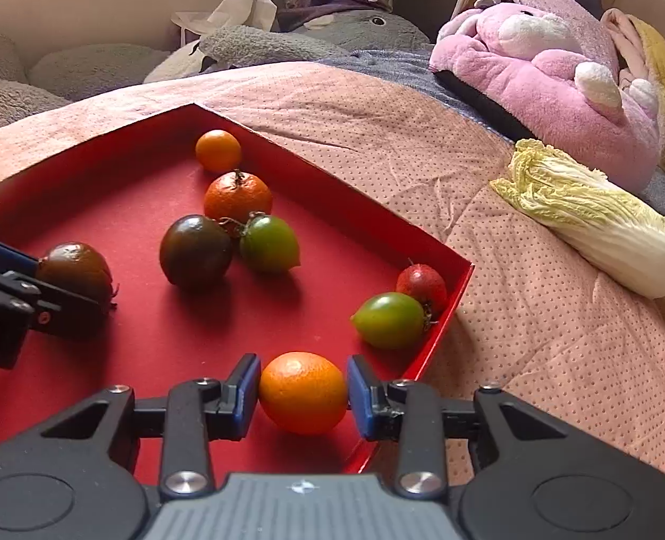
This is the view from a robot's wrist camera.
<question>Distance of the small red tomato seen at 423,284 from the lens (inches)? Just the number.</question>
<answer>8.4</answer>
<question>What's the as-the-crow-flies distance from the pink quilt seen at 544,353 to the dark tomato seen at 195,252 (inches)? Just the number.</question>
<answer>8.6</answer>
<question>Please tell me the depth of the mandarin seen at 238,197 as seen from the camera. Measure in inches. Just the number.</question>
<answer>8.5</answer>
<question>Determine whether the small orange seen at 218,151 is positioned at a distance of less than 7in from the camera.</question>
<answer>No</answer>
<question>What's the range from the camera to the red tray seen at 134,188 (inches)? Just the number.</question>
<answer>9.4</answer>
